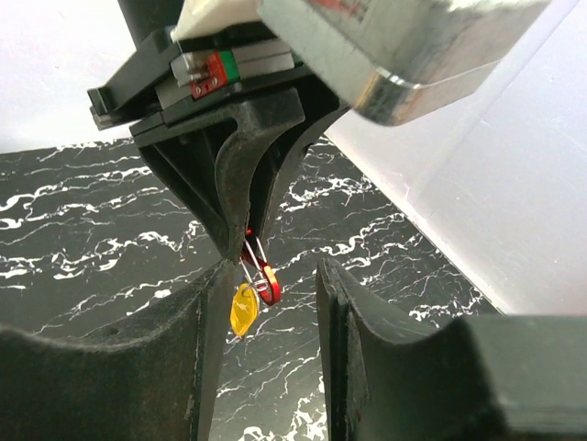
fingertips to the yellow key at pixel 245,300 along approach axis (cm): 1.5
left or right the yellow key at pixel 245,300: left
